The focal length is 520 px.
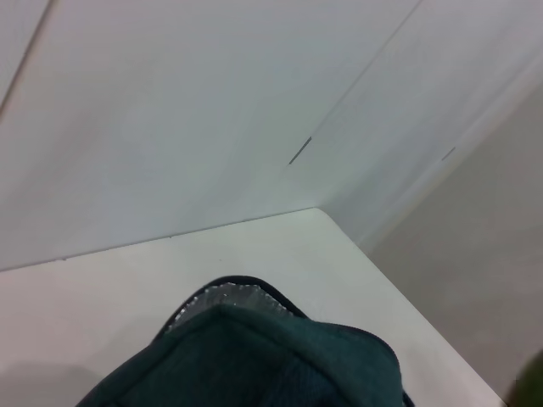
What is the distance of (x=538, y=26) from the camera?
3.058 feet

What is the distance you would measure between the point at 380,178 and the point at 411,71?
361 mm

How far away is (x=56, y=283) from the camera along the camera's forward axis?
426 millimetres

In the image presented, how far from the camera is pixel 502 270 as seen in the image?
160.6 centimetres

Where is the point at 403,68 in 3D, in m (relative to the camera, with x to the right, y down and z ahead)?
(0.170, -0.171, 0.643)

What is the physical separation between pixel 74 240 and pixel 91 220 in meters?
0.023

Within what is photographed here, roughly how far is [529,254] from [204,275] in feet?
4.363

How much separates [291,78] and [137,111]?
0.547 ft

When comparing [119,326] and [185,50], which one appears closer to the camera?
[185,50]

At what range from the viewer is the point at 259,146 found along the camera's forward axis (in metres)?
0.538

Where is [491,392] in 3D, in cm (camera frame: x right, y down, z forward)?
(32.5, 26.9, 75.2)

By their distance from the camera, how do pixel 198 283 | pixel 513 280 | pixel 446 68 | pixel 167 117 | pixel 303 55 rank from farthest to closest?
pixel 513 280 → pixel 446 68 → pixel 198 283 → pixel 303 55 → pixel 167 117

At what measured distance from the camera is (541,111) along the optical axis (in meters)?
1.506

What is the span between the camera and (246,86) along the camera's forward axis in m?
0.433

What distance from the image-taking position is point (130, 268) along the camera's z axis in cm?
49.0

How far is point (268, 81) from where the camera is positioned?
0.452 meters

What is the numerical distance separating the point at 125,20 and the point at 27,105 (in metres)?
0.073

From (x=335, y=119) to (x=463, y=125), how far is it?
0.646m

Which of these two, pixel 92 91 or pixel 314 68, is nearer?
pixel 92 91

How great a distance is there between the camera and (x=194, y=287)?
528 mm

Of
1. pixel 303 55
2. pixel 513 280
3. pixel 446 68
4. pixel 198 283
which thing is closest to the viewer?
pixel 303 55

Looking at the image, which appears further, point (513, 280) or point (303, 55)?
point (513, 280)

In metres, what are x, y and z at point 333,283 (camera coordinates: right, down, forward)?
(0.093, 0.107, 0.709)
